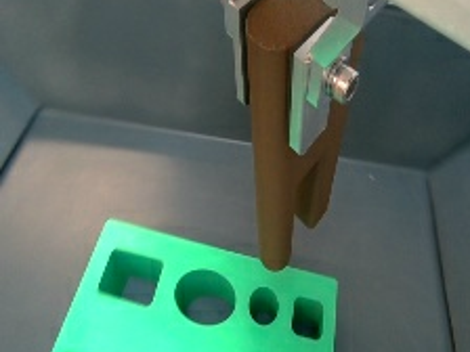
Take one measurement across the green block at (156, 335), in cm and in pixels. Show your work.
True span ≈ 23.2 cm
Edge pixels: (61, 331), (333, 345)
Span in the image = √((333 − 61)² + (345 − 331)²) = 272 px
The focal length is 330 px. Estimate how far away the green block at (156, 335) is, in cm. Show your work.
Depth = focal length × true span ÷ span in the image = 330 × 23.2 ÷ 272 = 28.1 cm
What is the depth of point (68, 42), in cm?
39.3
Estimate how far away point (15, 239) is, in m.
0.37
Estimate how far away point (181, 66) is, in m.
0.40
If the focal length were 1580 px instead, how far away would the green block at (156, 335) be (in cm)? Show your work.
Depth = focal length × true span ÷ span in the image = 1580 × 23.2 ÷ 272 = 134.8 cm
